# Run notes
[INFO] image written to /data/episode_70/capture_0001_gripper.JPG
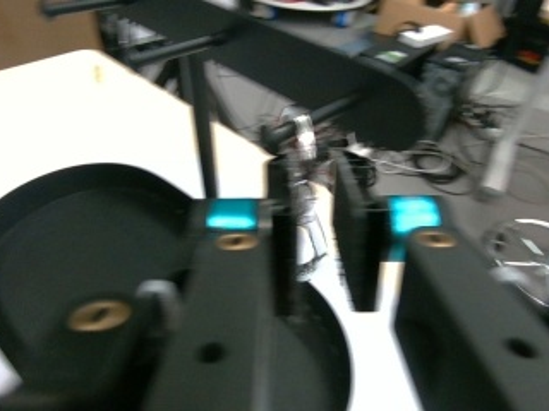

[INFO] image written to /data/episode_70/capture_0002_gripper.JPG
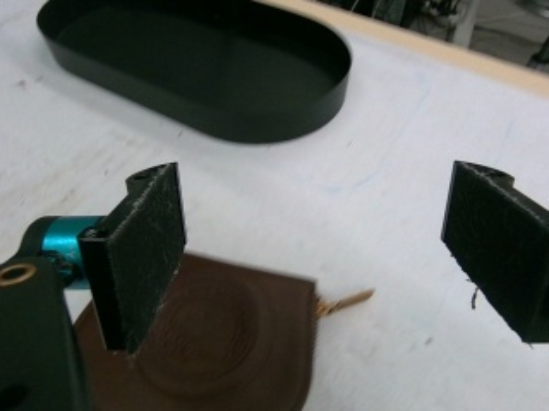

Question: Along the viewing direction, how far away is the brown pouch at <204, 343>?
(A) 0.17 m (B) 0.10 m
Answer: (A)

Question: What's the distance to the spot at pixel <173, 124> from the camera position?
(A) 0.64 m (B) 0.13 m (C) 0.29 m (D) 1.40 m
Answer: (C)

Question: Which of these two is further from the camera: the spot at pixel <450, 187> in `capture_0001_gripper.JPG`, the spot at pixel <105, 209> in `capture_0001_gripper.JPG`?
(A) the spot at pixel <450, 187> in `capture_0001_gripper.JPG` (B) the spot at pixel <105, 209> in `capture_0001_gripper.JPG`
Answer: (A)

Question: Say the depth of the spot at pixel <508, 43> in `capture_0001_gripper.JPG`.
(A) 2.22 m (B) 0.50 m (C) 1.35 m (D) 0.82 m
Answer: (A)

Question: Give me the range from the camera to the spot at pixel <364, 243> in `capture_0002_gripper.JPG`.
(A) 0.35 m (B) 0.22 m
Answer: (B)

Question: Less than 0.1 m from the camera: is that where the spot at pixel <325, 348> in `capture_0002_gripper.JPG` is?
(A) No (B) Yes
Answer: (A)

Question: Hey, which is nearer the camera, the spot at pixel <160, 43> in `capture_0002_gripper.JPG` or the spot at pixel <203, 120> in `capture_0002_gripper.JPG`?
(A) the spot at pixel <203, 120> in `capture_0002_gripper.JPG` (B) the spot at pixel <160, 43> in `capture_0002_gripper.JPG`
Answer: (A)

